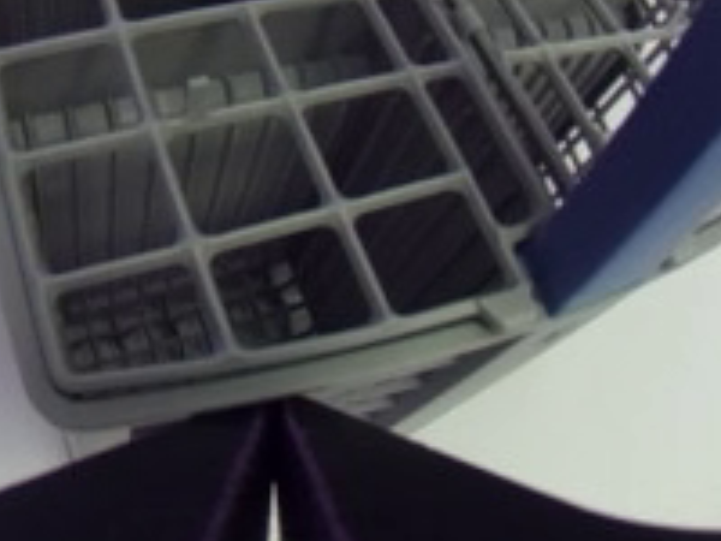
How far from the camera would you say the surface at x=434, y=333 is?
108 millimeters
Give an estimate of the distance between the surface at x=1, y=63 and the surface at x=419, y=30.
69 millimeters
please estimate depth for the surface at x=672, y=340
263 millimeters
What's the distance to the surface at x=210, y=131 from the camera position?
115 millimeters
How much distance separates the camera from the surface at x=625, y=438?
243 millimeters
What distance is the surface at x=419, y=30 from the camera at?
135 millimeters
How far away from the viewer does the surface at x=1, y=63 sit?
108 millimeters
